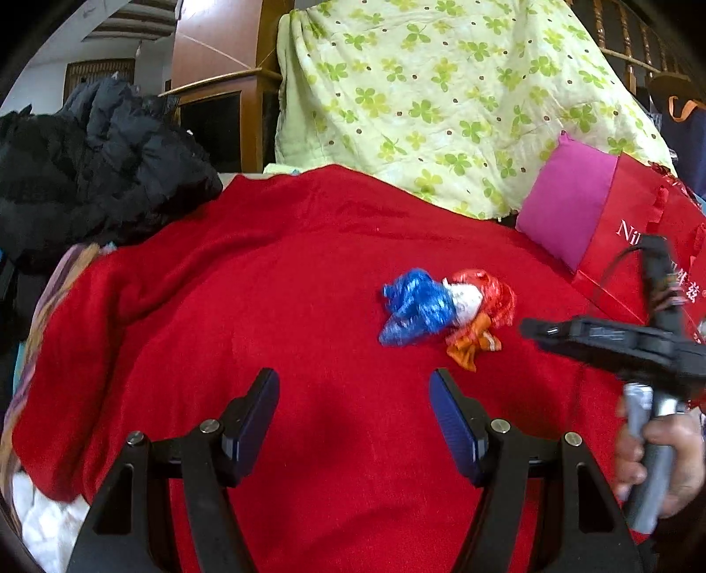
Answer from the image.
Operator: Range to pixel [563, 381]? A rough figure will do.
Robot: roughly 26 cm
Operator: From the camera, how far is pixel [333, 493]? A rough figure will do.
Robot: roughly 18 cm
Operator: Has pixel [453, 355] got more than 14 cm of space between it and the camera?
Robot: yes
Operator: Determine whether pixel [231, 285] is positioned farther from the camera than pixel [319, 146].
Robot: no
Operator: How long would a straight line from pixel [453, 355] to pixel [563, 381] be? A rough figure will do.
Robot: roughly 17 cm
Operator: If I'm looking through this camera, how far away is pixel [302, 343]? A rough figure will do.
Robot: roughly 30 cm
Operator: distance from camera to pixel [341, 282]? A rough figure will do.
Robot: roughly 40 cm
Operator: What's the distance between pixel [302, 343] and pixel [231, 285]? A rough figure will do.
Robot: roughly 16 cm
